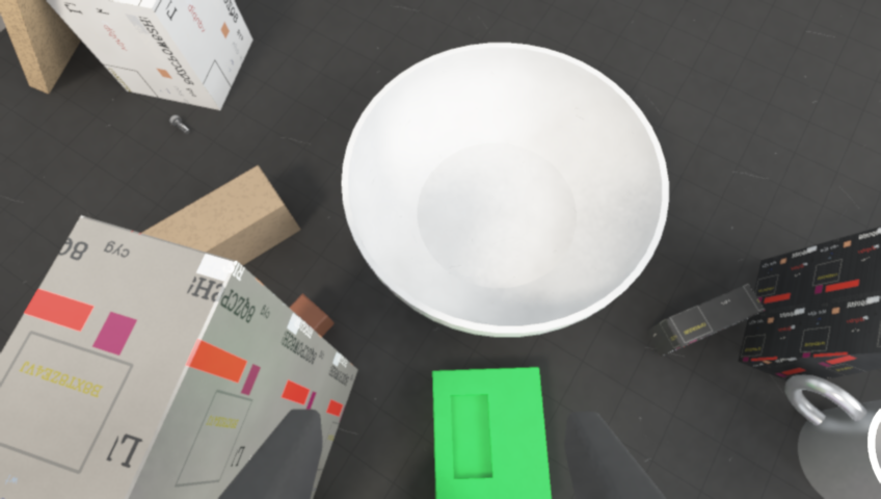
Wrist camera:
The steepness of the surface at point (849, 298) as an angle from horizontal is 74 degrees.
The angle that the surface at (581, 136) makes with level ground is 42 degrees.
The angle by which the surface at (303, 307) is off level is 0 degrees.
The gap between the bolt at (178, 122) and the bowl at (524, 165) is 18cm.
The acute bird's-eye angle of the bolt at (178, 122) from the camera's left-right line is 44 degrees.
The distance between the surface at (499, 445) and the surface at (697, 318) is 17cm.
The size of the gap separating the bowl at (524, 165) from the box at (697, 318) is 4cm.
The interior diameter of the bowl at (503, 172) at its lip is 23cm.
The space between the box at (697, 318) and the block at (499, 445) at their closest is 10cm.
